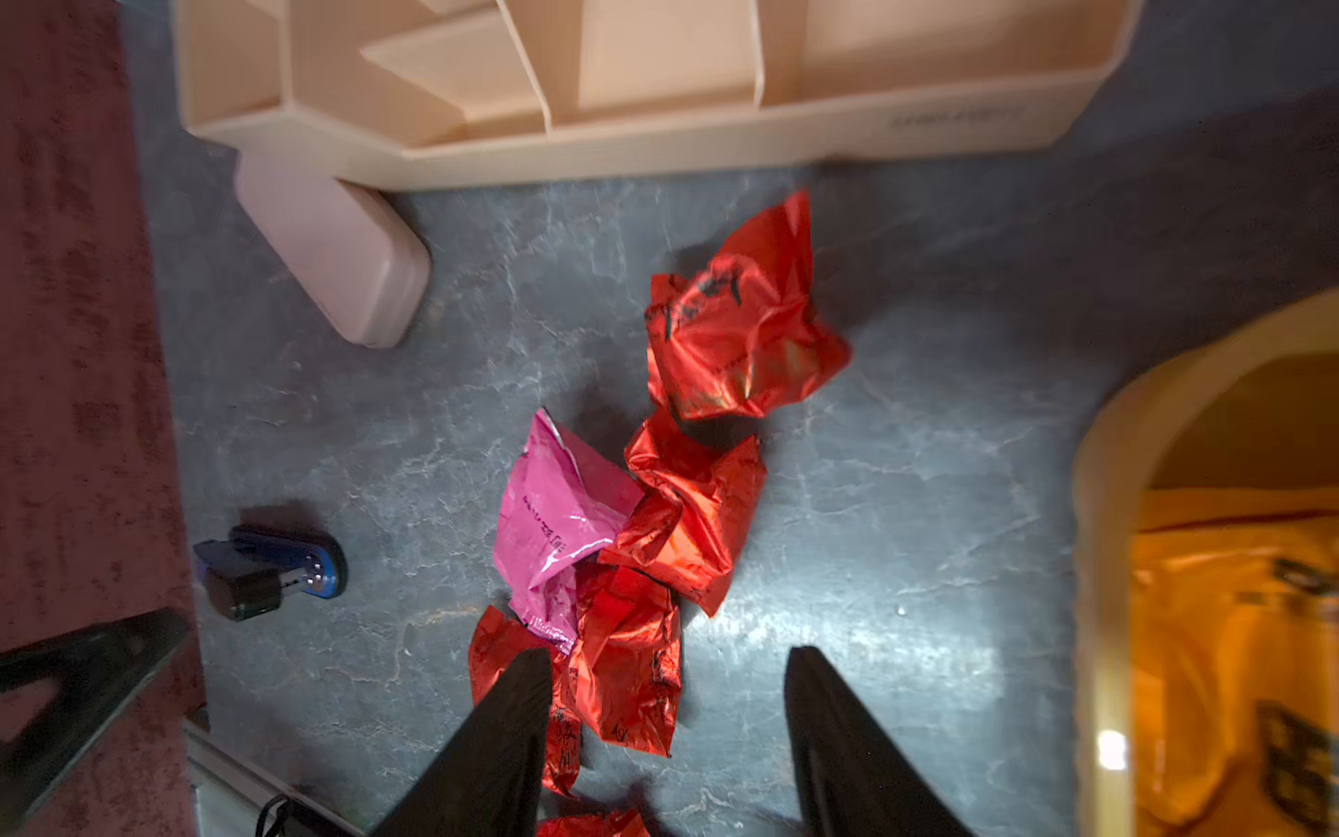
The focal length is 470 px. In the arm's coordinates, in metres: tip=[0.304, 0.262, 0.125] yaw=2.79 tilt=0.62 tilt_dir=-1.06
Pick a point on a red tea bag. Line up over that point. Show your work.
Red tea bag: at (741, 353)
Spot straight below the gripper: (794, 527)
Offset right in the picture ≈ -0.011 m
Offset up in the picture ≈ 0.065 m
Picture right, in the arm's axes = (cos(yaw), sin(yaw)) = (cos(2.79), sin(2.79)) = (-0.939, 0.344)
Picture up, in the arm's axes = (-sin(yaw), cos(yaw)) = (-0.344, -0.939)
Move = offset right × picture right + offset up × picture up = -0.011 × (-0.939, 0.344) + 0.065 × (-0.344, -0.939) = (-0.012, -0.065) m
New position = tip + move = (0.304, 0.262) + (-0.012, -0.065) = (0.292, 0.197) m
Length of the move = √((-0.012)² + (-0.065)²) = 0.066 m
Lined up before the move (within 0.02 m)? 0.066 ≥ 0.02, so no
